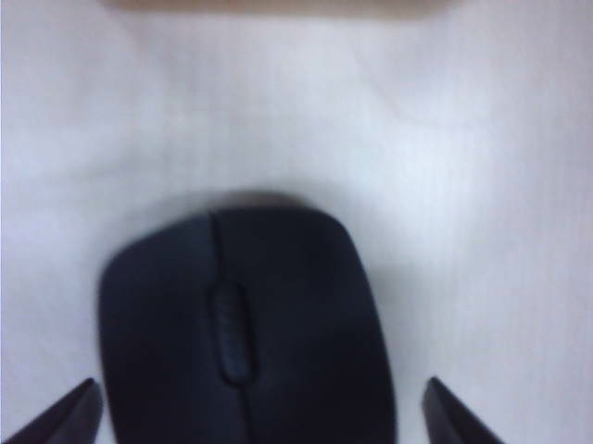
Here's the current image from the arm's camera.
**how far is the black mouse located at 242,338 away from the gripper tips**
about 1.8 cm

